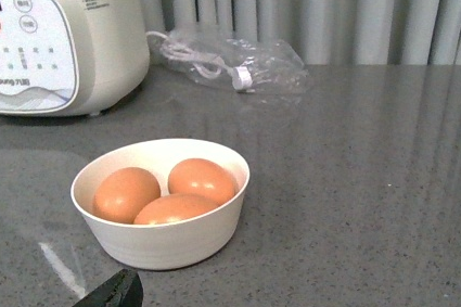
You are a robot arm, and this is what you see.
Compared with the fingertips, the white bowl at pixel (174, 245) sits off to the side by 7 centimeters left.
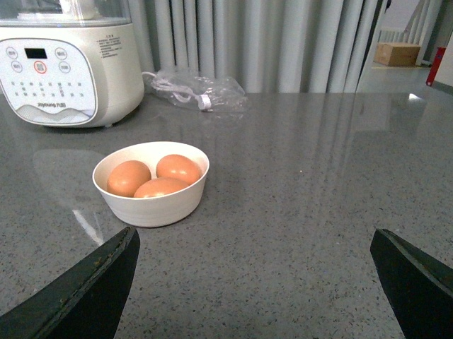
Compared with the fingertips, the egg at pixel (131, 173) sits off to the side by 11 centimeters left.
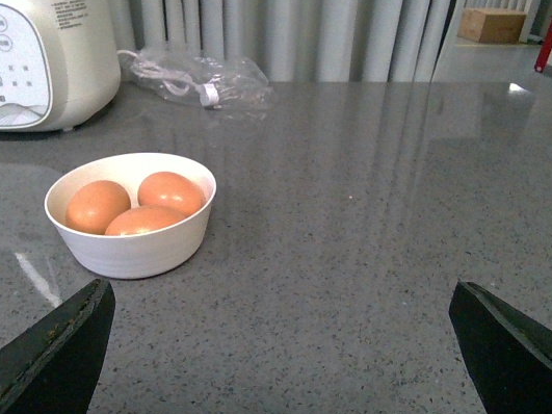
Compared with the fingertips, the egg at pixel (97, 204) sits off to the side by 11 centimeters left.
